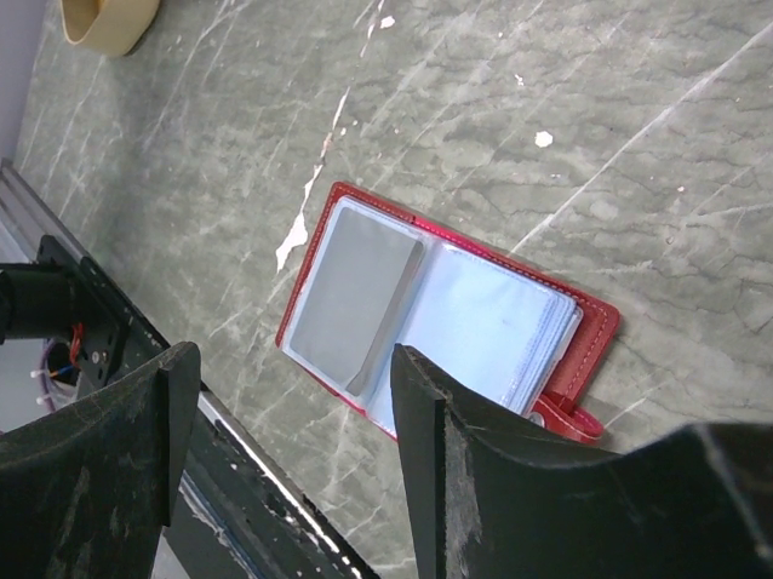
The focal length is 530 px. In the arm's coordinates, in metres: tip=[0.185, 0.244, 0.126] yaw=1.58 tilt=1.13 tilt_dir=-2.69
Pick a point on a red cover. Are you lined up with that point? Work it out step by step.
Red cover: at (602, 311)
Where the gripper would land if it went straight down: (469, 347)
Error right in the image ≈ 0.052 m
Error up in the image ≈ 0.014 m
Image right, in the arm's axes = (cos(yaw), sin(yaw)) = (cos(1.58), sin(1.58)) = (-0.009, 1.000)
Image up, in the arm's axes = (-sin(yaw), cos(yaw)) = (-1.000, -0.009)
Move = error right · image right + error up · image up = 0.052 · (-0.009, 1.000) + 0.014 · (-1.000, -0.009) = (-0.014, 0.052) m
Target = tip + move = (0.185, 0.244) + (-0.014, 0.052) = (0.171, 0.296) m
Length of the move = √((-0.014)² + 0.052²) = 0.054 m
Lined up (within 0.02 m)? 0.054 ≥ 0.02, so no
